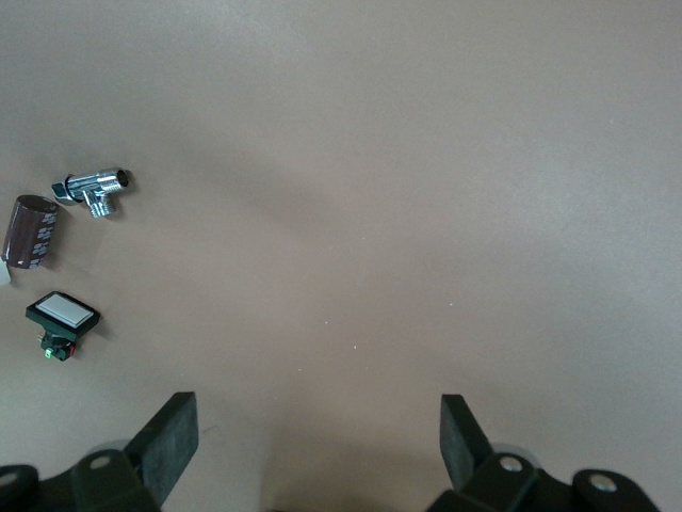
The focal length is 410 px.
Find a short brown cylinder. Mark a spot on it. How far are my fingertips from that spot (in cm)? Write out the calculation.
Where the fingertips would meet: pixel (318, 416), depth ≈ 16.4 cm
Short brown cylinder: pixel (34, 213), depth ≈ 34.7 cm
Ahead = object depth - fingertip depth = 34.7 - 16.4 = 18.3 cm
Right of the fingertips ≈ -25.2 cm
Down from the fingertips ≈ -10.2 cm
Straight-line distance = sqrt(ahead^2 + right^2 + down^2) = sqrt(18.3^2 + (-25.2)^2 + (-10.2)^2) = 32.8 cm
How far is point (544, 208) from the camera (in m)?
0.330
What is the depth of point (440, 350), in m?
0.376
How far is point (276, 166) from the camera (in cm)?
34.0
